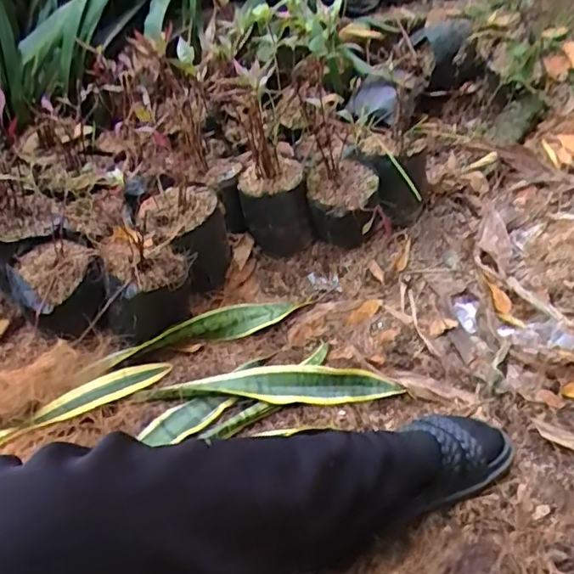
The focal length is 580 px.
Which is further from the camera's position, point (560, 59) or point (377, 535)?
point (560, 59)

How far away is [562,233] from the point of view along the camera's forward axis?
872 millimetres

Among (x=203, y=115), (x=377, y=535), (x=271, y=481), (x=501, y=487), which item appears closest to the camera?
(x=271, y=481)

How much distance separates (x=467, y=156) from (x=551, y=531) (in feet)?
1.981

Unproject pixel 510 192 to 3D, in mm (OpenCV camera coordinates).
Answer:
(360, -152, 935)

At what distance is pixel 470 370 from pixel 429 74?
55.3cm

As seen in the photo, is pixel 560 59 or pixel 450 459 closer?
pixel 450 459

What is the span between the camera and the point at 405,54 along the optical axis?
1.019 metres

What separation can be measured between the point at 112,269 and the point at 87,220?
0.114 m

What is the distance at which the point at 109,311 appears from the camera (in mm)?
744

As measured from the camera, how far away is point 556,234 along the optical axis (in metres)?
0.875

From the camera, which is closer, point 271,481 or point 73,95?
point 271,481

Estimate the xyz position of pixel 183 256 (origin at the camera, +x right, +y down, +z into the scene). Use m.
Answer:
(-0.134, -0.039, 0.754)

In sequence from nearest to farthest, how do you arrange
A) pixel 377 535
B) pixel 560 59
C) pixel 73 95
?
pixel 377 535 < pixel 73 95 < pixel 560 59

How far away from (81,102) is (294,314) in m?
0.426

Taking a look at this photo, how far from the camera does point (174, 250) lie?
0.773 meters

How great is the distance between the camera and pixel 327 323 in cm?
82.7

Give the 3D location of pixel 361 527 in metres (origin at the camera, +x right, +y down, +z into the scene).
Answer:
(0.069, 0.223, 0.537)

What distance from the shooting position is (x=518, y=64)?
3.108ft

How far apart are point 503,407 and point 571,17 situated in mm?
799

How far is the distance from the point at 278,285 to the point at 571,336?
398 mm

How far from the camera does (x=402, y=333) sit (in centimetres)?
82.3

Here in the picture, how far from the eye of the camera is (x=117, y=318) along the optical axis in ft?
2.496
